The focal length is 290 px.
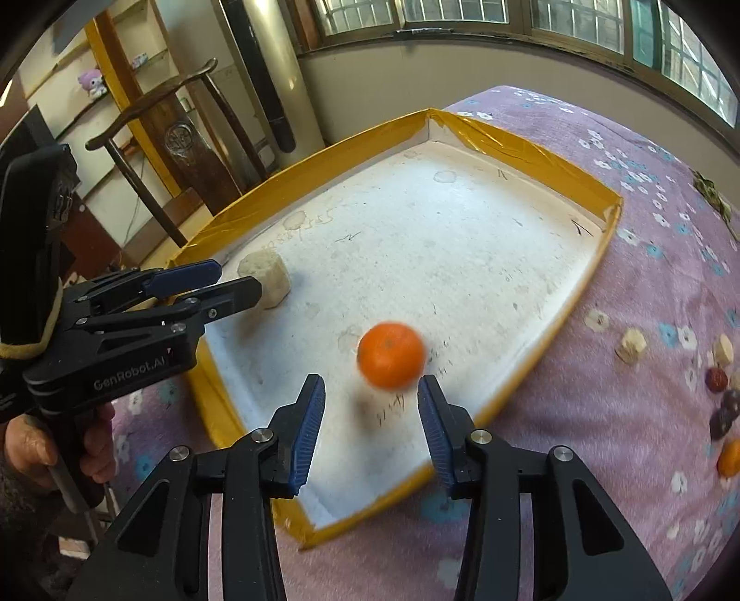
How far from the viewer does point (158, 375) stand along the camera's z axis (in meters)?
0.087

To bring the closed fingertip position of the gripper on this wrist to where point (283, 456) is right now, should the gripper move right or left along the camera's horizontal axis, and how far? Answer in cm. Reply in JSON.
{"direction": "left", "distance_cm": 2.5}

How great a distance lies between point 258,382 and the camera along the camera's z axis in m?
0.164

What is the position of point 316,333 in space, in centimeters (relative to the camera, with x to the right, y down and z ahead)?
(-3.2, 1.6, 17.6)

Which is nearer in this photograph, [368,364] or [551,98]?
[368,364]

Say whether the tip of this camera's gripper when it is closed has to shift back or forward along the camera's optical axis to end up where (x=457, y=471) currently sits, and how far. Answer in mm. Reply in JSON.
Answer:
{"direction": "back", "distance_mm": 63}

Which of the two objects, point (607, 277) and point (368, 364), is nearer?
point (368, 364)

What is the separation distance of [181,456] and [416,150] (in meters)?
0.324

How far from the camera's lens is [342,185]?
10.07 inches

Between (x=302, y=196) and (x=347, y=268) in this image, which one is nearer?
(x=347, y=268)

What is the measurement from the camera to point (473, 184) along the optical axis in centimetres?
23.2

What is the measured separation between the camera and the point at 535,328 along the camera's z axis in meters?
0.153

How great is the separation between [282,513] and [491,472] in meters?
0.087

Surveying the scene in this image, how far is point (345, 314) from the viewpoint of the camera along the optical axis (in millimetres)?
180

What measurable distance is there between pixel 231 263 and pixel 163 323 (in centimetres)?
13.2

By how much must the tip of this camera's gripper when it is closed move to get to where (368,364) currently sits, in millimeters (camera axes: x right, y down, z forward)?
(-1, -10, 5)

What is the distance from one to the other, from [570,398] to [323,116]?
82.94 inches

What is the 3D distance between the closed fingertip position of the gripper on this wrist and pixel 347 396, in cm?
2.8

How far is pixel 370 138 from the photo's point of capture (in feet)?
0.804

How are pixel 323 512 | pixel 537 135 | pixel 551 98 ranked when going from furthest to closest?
pixel 551 98 > pixel 537 135 > pixel 323 512

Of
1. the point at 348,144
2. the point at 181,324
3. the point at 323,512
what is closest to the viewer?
the point at 181,324

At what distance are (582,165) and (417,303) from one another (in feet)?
0.954

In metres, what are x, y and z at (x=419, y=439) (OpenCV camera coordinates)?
(0.026, 0.067, 0.133)

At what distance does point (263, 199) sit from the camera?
220 millimetres

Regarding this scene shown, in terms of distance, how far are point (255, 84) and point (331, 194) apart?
1.610m

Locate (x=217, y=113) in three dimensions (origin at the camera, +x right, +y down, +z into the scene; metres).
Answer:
(-0.943, -1.226, 1.283)

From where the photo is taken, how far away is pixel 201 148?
625mm
